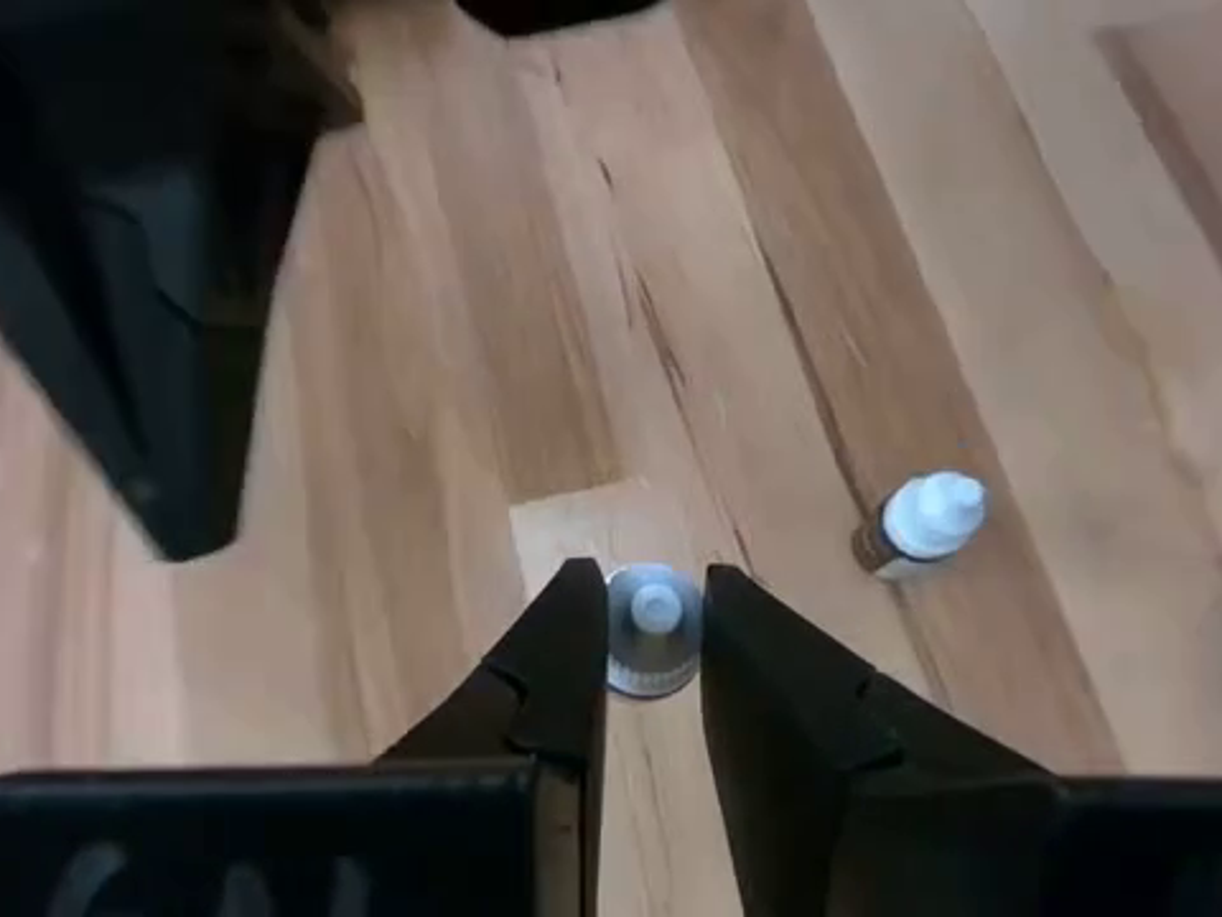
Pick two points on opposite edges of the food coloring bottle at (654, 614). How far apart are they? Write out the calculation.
Physical size ≈ 1.8 cm
Edges: (654, 564), (654, 699)
Size in pixels = 699 - 564 = 135 px
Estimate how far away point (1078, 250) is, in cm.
24.3
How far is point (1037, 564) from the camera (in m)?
0.213
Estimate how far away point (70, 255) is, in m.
0.116
